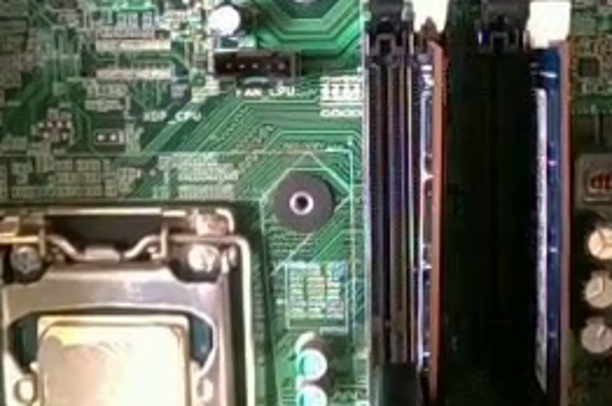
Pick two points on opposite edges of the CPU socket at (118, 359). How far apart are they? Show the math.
Physical size ≈ 4.6 cm
Edge pixels: (3, 371), (233, 349)
Apparent size = √((233 − 3)² + (371 − 349)²) = 231 px
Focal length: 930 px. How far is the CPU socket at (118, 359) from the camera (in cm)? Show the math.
Distance = focal length × physical size ÷ apparent size = 930 × 4.6 ÷ 231 = 18.5 cm
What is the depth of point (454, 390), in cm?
14.9
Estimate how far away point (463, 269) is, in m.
0.16
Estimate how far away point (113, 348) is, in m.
0.18
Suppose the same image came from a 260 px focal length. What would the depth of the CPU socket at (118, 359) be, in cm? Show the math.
Distance = focal length × physical size ÷ apparent size = 260 × 4.6 ÷ 231 = 5.2 cm
